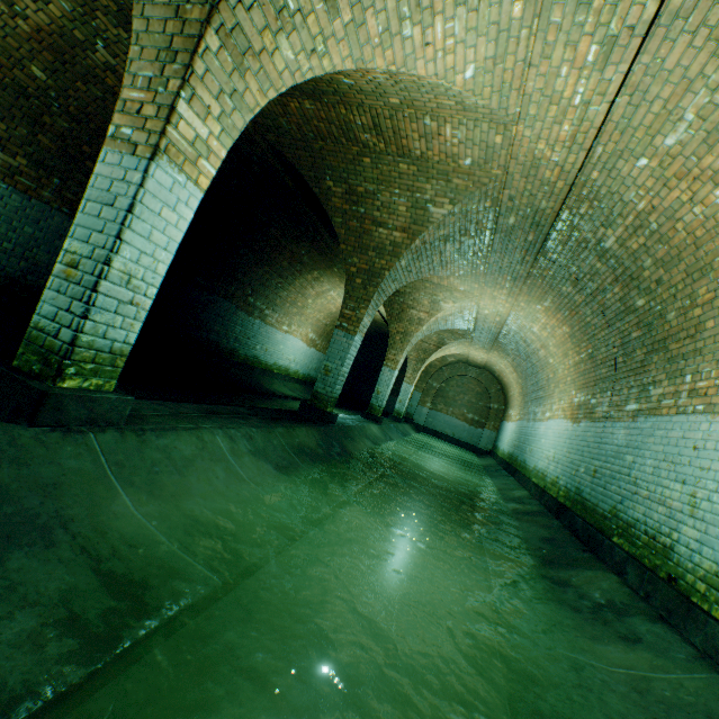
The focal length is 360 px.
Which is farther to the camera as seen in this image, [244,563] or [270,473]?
[270,473]

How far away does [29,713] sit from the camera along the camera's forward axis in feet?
3.56

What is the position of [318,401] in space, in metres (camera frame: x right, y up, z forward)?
(-0.79, -0.82, 7.09)

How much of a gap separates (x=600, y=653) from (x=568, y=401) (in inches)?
257

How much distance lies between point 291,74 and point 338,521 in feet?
13.5

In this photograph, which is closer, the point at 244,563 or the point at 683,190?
the point at 244,563

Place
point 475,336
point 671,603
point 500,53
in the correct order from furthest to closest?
point 475,336 > point 500,53 > point 671,603

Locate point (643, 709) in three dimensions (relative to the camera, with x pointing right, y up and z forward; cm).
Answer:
(166, -205, 212)

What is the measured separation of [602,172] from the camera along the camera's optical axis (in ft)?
14.1

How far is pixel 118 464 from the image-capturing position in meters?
2.38

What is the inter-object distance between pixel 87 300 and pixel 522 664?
359 centimetres

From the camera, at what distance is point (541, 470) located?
871 cm

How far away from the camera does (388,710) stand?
172cm

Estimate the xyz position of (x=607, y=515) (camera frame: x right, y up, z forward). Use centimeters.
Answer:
(336, -212, 489)

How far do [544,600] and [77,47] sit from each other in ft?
29.0

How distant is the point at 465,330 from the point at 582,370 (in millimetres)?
6398

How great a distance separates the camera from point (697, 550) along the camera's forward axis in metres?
3.14

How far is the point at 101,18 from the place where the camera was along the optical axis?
15.6 ft

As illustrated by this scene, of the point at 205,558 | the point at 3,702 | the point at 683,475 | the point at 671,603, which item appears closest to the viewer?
the point at 3,702

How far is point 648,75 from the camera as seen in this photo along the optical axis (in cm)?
314

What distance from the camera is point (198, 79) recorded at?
239cm

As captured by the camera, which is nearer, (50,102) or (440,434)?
(50,102)

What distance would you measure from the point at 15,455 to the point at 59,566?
691 millimetres
